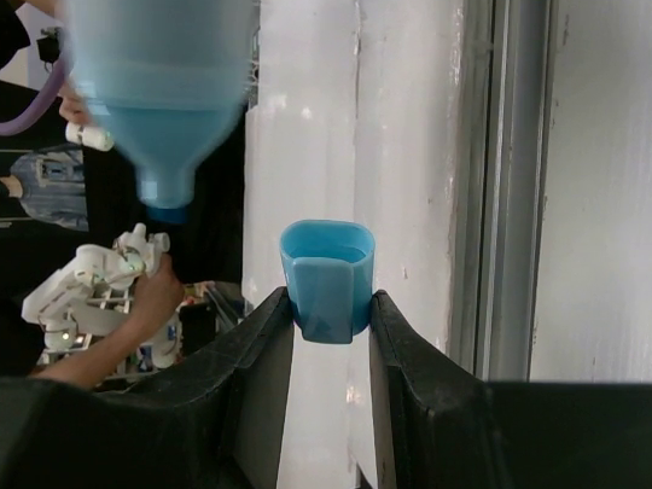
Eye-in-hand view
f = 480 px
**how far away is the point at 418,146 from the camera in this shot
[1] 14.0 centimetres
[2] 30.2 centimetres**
[2]

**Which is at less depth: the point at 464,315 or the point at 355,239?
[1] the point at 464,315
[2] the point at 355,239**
[2]

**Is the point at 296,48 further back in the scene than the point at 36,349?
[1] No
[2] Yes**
[1]

